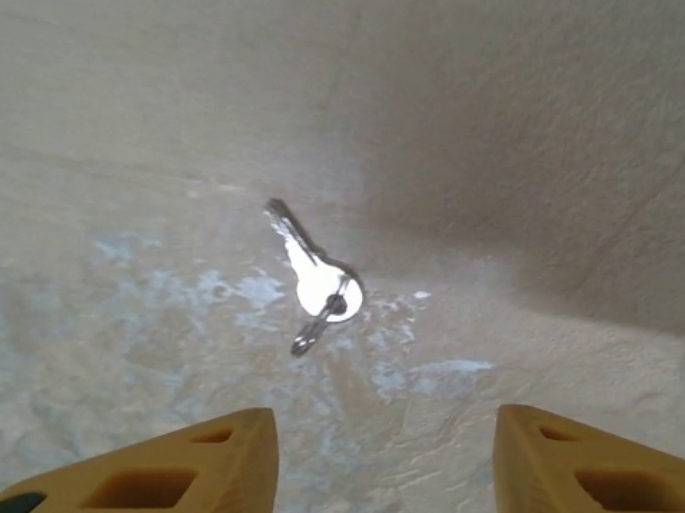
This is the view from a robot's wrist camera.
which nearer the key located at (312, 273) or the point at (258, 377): the key located at (312, 273)
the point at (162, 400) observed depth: 16.2 centimeters
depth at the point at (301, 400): 14.4 centimeters
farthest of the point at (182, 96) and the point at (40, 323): the point at (40, 323)
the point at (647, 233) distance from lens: 9.6 centimeters
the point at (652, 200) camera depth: 9.3 centimeters
